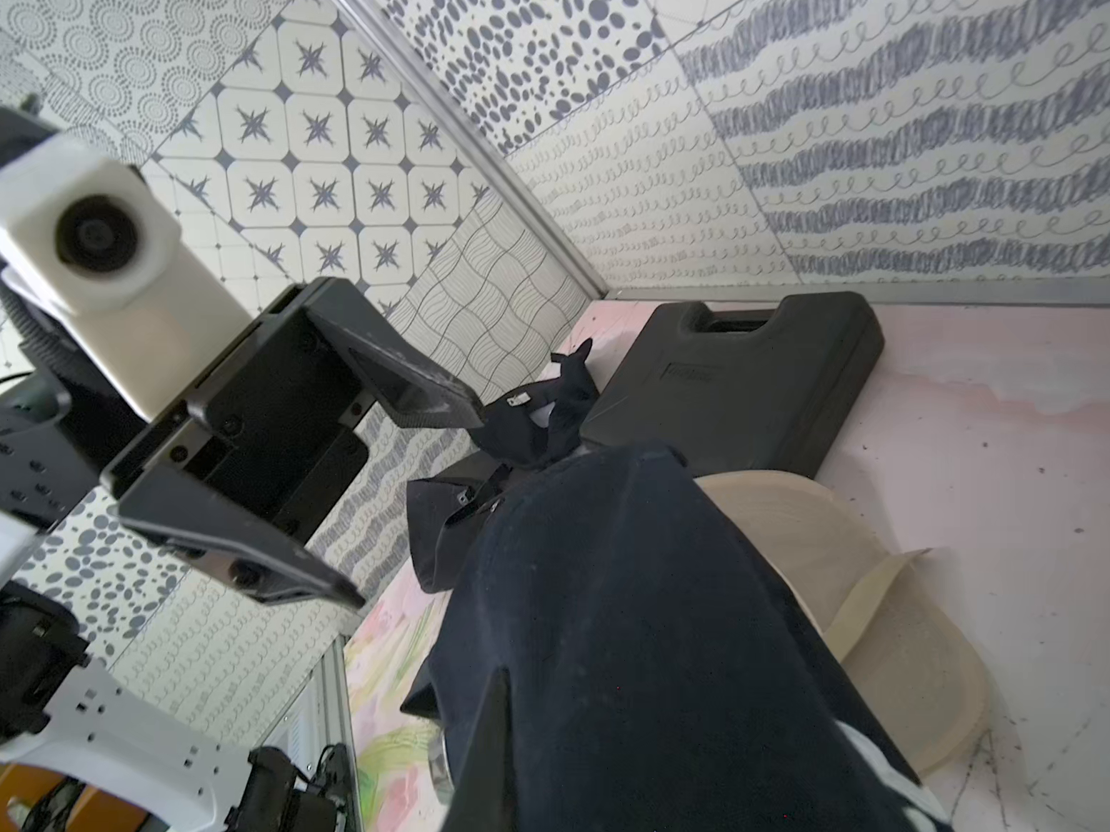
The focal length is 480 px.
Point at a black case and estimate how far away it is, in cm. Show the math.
Location: (741, 385)
Endpoints: (610, 381), (862, 384)
Span in the image = sqrt((862 - 610)**2 + (384 - 381)**2) = 252 px
Physical span ~ 23.1 cm
Distance from the camera = focal length * physical span / span in the image = 480 * 23.1 / 252 = 44.0 cm
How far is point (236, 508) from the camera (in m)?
0.146
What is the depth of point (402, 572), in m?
0.801
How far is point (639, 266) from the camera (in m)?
0.744
